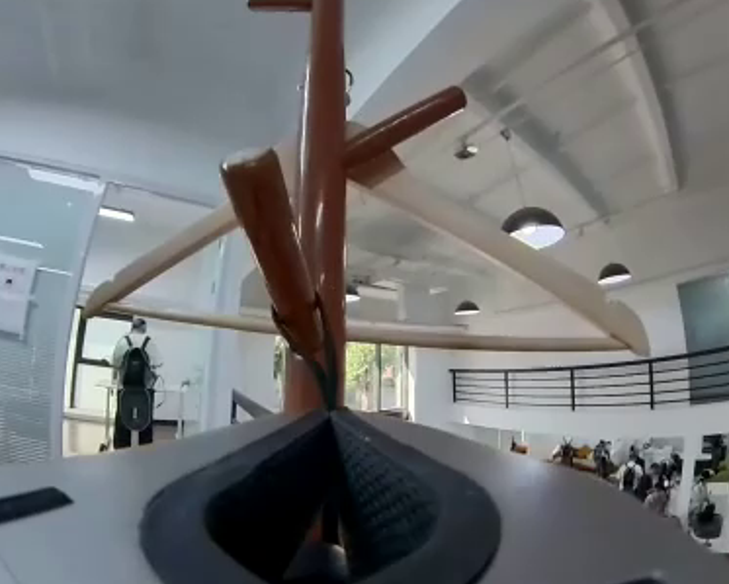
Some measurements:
The photo places the point at (362, 264) at a depth of 5.30 m.
A straight line from the point at (489, 104) to the point at (204, 239) would be 3.14 m long.
Seen from the camera, the point at (161, 65) lies at a depth of 1.71 m.
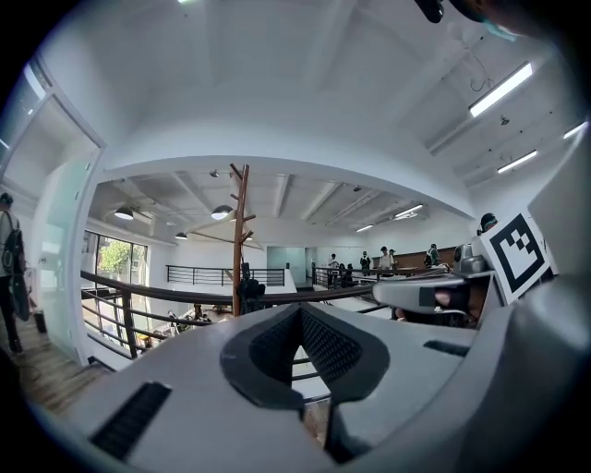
The photo places the point at (365, 172) at a depth of 1.41 m.
A straight line from the point at (365, 172) to the point at (240, 278) would be 1.61 m long.
Seen from the camera, the point at (312, 188) lies at a depth of 4.26 m.
